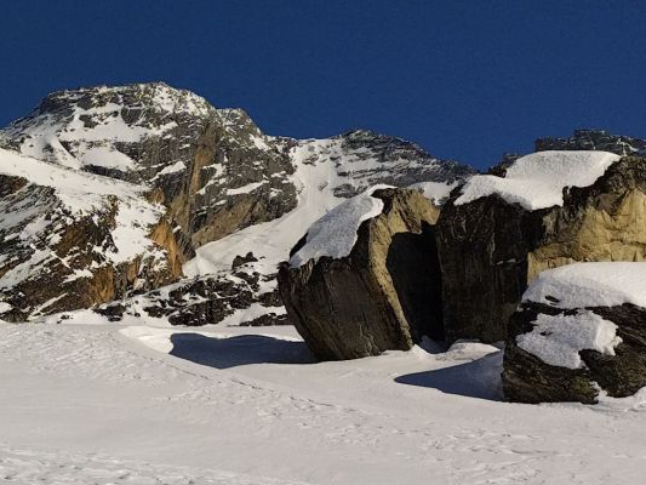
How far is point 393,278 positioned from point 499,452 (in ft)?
44.1

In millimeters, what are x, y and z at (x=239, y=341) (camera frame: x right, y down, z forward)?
(-2050, 2409, 29406)

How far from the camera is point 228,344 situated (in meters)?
28.9

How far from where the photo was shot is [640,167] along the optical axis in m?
28.2

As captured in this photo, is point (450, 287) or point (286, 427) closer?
point (286, 427)

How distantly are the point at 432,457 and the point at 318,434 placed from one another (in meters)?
1.82

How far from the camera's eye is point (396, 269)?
28.4 meters

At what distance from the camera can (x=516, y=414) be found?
18.9m

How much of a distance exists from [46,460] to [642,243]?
1855cm

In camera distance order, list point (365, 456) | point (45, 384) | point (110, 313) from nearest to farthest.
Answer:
point (365, 456) → point (45, 384) → point (110, 313)

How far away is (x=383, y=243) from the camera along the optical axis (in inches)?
1090

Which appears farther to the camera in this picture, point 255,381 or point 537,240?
point 537,240

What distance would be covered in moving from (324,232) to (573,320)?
8323mm

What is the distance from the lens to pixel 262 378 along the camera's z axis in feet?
71.6

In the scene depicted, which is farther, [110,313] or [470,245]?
[110,313]

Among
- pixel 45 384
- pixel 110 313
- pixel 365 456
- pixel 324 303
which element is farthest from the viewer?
pixel 110 313

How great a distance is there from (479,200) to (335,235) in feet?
10.3

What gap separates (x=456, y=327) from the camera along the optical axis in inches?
1082

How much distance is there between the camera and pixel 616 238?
89.6 feet

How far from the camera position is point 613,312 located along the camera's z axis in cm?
2105

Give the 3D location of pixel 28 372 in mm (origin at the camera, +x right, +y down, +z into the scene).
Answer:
(-5201, 2360, 20805)

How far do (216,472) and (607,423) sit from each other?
771 cm

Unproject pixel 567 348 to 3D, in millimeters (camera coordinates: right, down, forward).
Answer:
(3663, 1671, 20391)
